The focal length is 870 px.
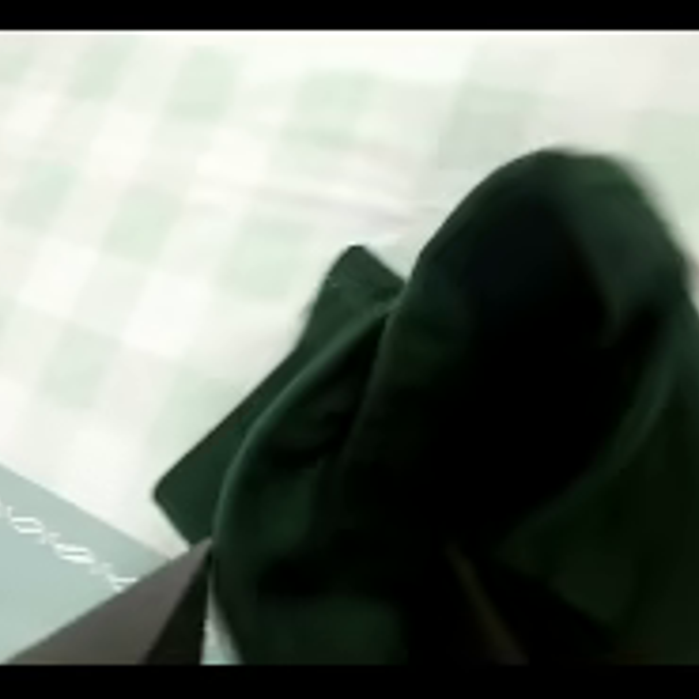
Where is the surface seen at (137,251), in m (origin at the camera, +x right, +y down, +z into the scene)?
(-0.095, -0.044, 0.390)

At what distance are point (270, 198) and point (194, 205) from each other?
0.128 feet

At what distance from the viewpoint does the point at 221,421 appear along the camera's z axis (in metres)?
0.340

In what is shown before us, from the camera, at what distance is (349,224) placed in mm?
345

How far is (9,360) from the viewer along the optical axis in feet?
1.331

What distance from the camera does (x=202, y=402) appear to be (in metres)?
0.346

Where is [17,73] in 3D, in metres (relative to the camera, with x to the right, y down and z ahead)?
(-0.178, -0.147, 0.467)

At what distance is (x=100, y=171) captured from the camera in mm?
417

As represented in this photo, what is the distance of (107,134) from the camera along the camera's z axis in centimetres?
42.2

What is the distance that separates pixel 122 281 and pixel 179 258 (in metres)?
0.031

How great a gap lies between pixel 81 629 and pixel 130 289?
262 mm

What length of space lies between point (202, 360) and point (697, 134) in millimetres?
201

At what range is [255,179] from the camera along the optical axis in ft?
1.225

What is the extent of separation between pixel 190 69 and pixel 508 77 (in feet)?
0.510

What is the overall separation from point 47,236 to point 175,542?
0.570 feet

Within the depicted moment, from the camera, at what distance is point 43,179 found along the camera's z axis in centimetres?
43.3

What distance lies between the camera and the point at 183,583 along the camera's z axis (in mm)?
159

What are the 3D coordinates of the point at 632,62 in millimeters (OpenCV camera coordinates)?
(102, -103, 322)
